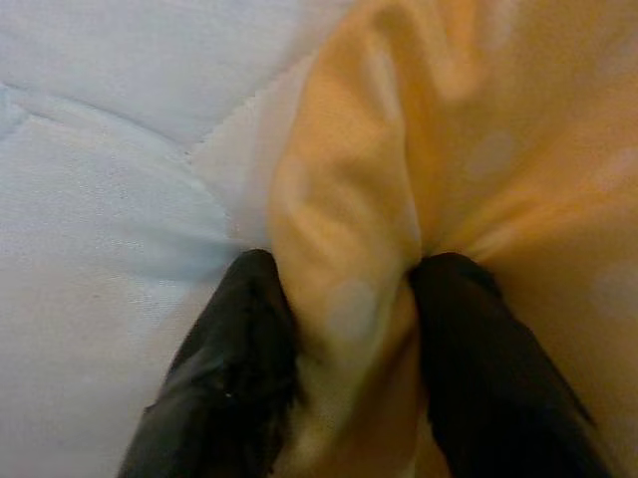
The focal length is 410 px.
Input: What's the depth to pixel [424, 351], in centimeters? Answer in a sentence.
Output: Seen from the camera, pixel [424, 351] lies at a depth of 7.8 centimeters.
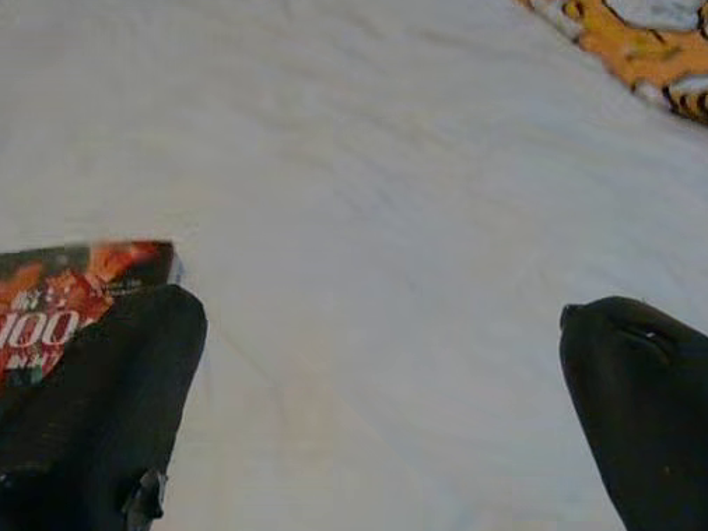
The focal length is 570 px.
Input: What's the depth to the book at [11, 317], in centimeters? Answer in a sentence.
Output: Seen from the camera, the book at [11, 317] lies at a depth of 32.3 centimeters.
